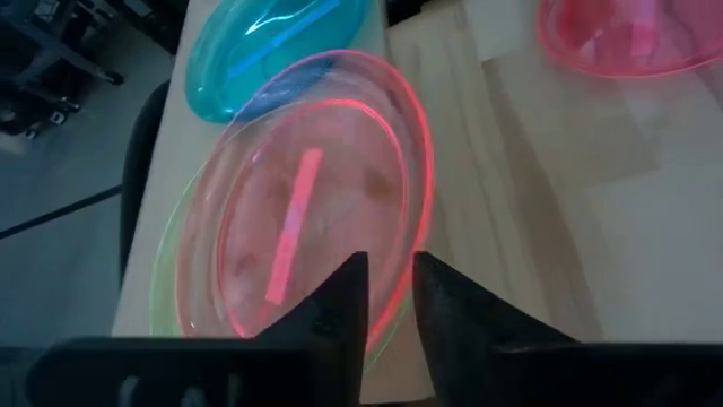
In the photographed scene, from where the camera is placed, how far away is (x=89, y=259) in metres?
2.184

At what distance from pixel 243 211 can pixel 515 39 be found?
0.300 meters

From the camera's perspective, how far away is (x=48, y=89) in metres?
3.170

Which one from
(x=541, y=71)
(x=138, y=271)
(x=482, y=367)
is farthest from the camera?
(x=541, y=71)

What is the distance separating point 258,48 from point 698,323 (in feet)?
1.088

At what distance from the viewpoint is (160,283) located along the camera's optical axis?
206 mm

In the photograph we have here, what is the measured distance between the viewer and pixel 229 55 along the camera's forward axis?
273 mm

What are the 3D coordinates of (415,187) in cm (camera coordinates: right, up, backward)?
(2.1, 0.8, -14.9)

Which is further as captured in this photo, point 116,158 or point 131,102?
point 131,102

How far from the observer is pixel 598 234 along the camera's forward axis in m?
0.252

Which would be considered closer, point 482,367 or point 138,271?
point 482,367

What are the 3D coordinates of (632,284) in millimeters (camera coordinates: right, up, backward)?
(172, -49, -232)

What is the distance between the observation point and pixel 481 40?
35.8 cm

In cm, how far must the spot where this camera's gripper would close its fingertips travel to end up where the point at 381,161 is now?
6.8

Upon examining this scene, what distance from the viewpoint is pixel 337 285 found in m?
0.080

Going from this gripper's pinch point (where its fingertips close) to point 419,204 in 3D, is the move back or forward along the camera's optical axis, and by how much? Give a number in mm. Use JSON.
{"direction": "forward", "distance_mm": 36}

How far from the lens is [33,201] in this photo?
2881mm

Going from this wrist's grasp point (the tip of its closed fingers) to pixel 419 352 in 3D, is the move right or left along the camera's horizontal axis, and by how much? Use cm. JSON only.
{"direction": "right", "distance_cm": 3.2}

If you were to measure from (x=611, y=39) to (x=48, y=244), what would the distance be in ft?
10.719

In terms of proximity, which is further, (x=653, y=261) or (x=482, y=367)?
(x=653, y=261)

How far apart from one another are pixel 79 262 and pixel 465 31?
266.4cm

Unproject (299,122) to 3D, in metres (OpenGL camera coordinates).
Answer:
(-0.034, 0.045, -0.197)

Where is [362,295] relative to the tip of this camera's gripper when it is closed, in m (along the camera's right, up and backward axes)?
(-0.011, 0.000, 0.032)

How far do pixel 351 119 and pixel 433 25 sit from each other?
27.7cm

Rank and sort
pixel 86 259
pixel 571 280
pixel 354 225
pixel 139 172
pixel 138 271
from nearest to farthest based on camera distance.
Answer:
pixel 354 225 → pixel 138 271 → pixel 571 280 → pixel 139 172 → pixel 86 259

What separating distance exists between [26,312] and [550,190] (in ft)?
10.213

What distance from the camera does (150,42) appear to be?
3.017 meters
